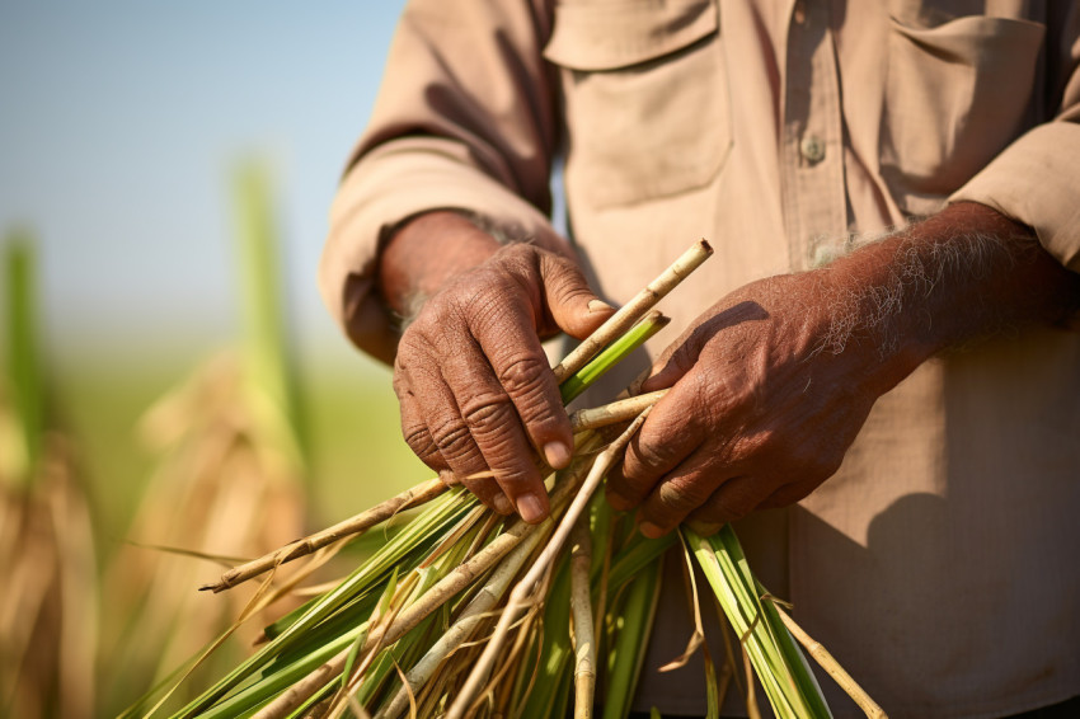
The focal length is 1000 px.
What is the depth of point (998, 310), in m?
0.550
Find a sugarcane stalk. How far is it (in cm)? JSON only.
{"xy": [329, 534], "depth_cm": 51.5}
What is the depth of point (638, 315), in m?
0.513
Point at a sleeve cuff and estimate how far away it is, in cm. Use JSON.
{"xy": [395, 203], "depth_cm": 62.2}
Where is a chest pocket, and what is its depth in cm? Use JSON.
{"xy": [953, 103], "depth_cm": 58.2}
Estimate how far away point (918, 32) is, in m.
0.576
